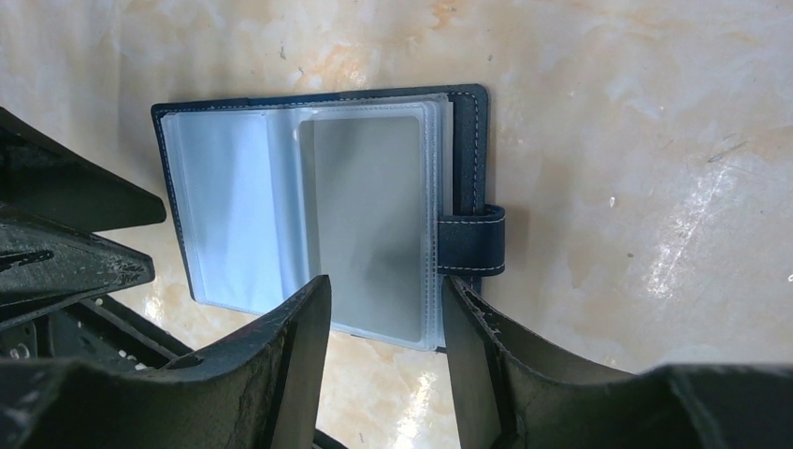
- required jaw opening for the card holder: 10 cm
